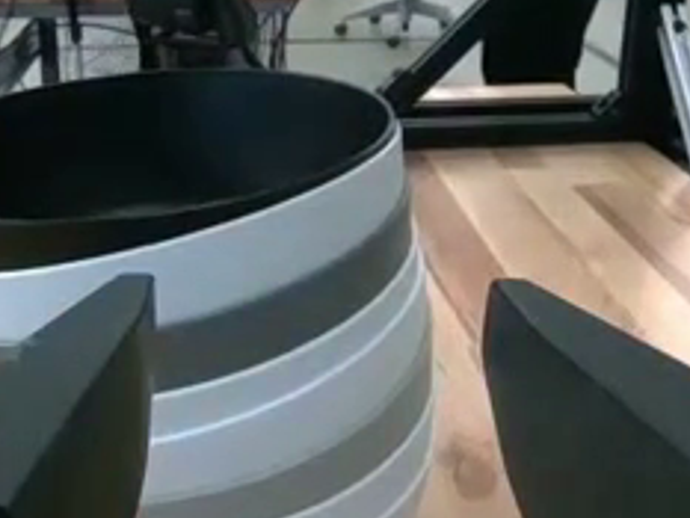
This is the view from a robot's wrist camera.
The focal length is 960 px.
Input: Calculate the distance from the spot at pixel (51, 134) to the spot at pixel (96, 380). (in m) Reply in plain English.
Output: The real-world distance between the spot at pixel (51, 134) and the spot at pixel (96, 380) is approximately 0.284m.
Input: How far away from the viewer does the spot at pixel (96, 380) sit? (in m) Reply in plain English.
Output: From where the picture was taken, the spot at pixel (96, 380) is about 0.078m away.
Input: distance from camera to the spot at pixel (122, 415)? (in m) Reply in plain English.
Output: In this image, the depth of the spot at pixel (122, 415) is roughly 0.088m.
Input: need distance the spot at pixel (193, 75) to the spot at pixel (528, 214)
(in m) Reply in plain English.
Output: The spot at pixel (528, 214) lies at a distance from the spot at pixel (193, 75) of about 0.368m.
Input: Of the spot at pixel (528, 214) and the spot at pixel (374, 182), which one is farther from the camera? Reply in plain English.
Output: Of the spot at pixel (374, 182) and the spot at pixel (528, 214), the one sitting further away is the spot at pixel (528, 214).
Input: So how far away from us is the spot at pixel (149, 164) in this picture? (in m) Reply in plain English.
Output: In this image, the depth of the spot at pixel (149, 164) is roughly 0.357m.
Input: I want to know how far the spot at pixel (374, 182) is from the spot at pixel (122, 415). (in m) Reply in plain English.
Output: The segment joining the spot at pixel (374, 182) and the spot at pixel (122, 415) has a length of 0.177m.
